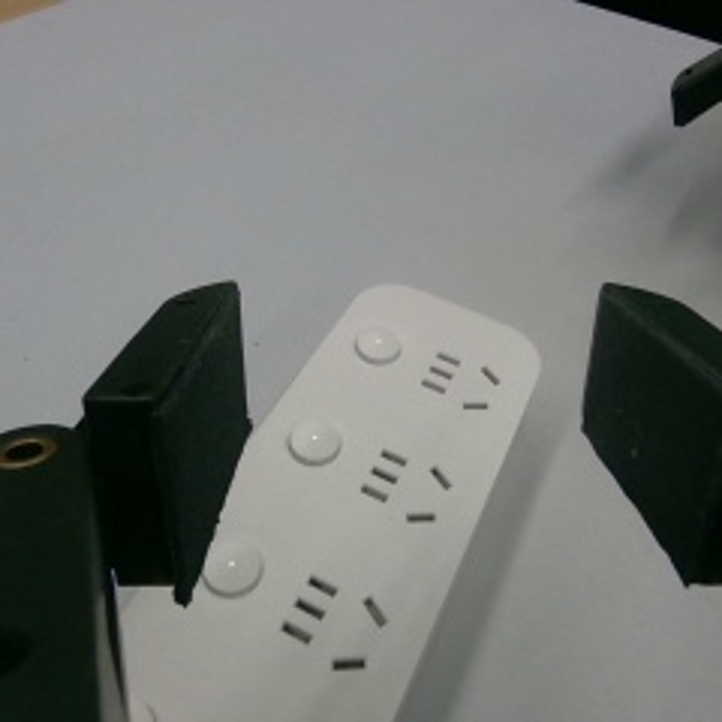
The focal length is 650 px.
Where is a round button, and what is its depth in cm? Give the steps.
Location: (233, 564)
Edge pixels: (226, 597), (241, 539)
Size in the image = √((241 − 226)² + (597 − 539)²) = 60 px
Actual size ≈ 1.4 cm
Distance = focal length × actual size ÷ size in the image = 650 × 1.4 ÷ 60 = 15.2 cm
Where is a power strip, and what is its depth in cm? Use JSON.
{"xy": [296, 639], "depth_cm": 15.0}
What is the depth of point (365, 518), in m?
0.171
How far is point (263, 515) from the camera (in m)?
0.170
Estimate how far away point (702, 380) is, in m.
0.080
